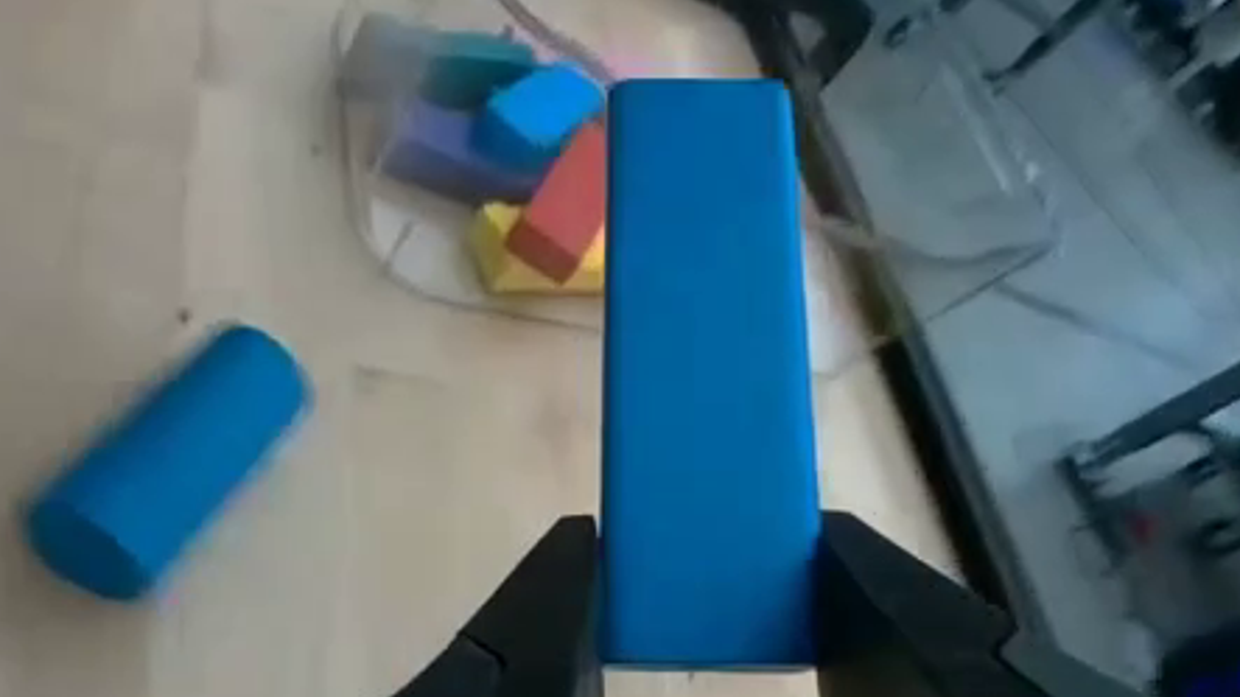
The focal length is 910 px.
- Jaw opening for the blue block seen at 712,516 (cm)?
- 2.3 cm
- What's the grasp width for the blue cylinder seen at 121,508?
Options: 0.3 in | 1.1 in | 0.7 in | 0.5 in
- 1.1 in
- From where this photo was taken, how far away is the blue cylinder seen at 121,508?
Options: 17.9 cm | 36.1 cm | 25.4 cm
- 17.9 cm
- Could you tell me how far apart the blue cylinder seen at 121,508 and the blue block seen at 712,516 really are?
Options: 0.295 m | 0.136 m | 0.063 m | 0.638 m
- 0.136 m
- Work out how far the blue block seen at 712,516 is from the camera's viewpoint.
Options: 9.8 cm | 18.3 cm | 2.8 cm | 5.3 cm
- 9.8 cm
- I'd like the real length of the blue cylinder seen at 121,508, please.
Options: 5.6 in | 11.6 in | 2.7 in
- 2.7 in
